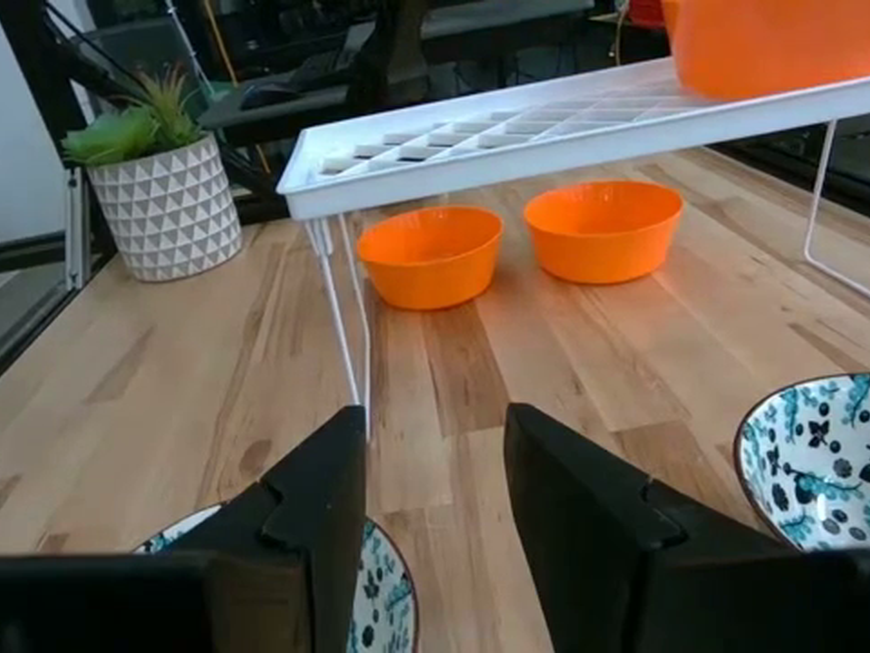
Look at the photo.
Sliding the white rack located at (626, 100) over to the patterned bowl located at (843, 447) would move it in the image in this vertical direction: down.
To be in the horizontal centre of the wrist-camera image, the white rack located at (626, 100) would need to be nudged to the left.
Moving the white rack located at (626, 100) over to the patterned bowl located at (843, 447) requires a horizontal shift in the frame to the right.
